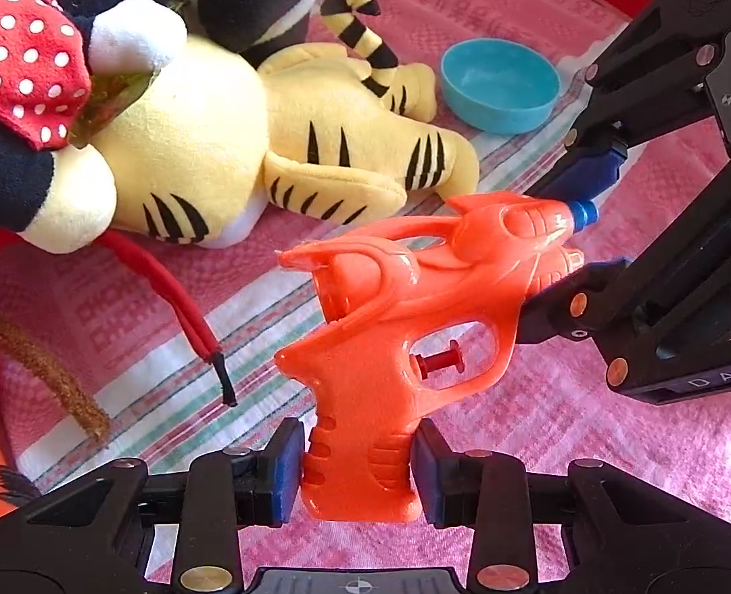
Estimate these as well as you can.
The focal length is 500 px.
Estimate the camera's range to the blue bowl. (Use "not visible" if it's out of view.)
Depth: 0.289 metres.
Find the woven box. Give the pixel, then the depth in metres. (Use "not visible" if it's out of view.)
not visible
I want to know how far the yellow tiger @ (334, 155) is from the camera. (Use "not visible" if it's out of view.)
It's roughly 0.208 metres from the lens.
In this photo, does the spot at (221, 507) lie less than 0.1 metres from the point the shot was taken from?
Yes.
